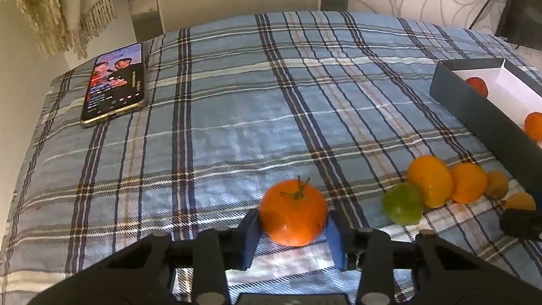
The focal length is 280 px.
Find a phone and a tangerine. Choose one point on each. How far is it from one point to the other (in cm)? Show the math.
Phone: pixel (115, 93), depth ~ 25.3 cm
Tangerine: pixel (293, 209), depth ~ 13.6 cm
Difference across the image ~ 21.4 cm
Depth difference = 25.3 - 13.6 = 11.7 cm
Total distance = sqrt(difference across the image**2 + depth difference**2) = sqrt(21.4**2 + 11.7**2) = 24.4 cm
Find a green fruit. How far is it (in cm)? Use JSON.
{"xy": [403, 201], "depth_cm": 16.4}
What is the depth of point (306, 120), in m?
0.241
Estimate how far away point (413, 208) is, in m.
0.163
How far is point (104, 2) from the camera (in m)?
0.292
